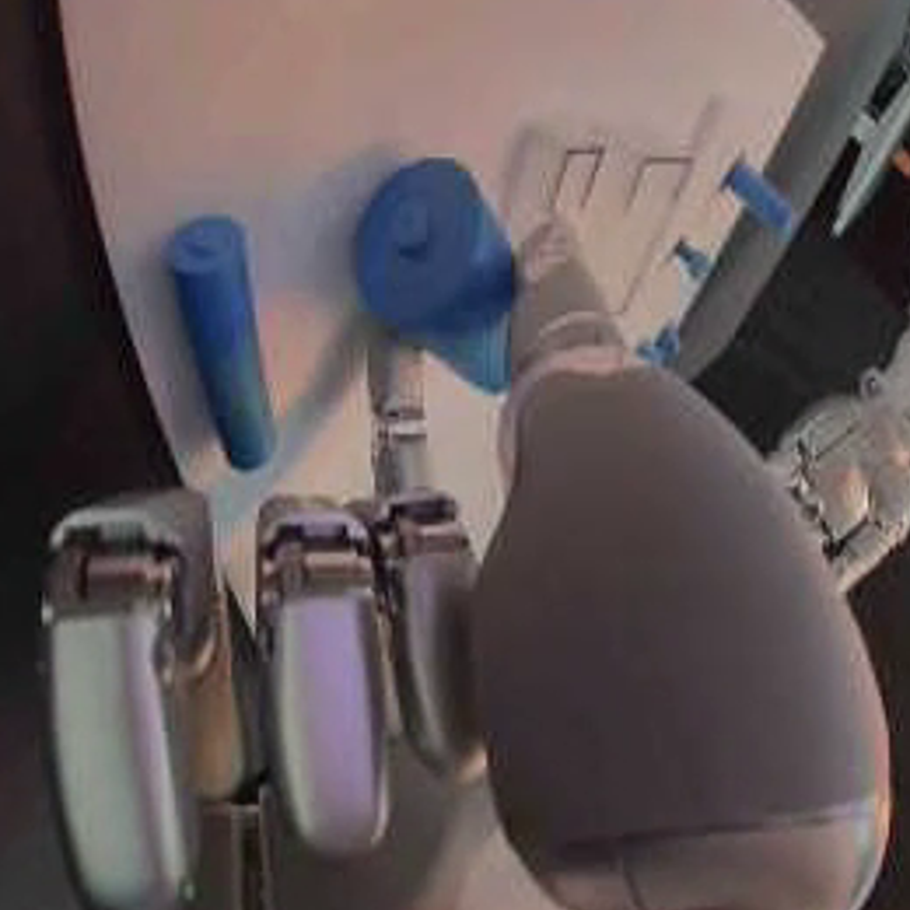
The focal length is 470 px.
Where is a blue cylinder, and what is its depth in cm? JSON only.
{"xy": [204, 257], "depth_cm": 7.2}
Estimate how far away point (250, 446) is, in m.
0.10
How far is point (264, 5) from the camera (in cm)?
6.0
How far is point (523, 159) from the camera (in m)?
0.13
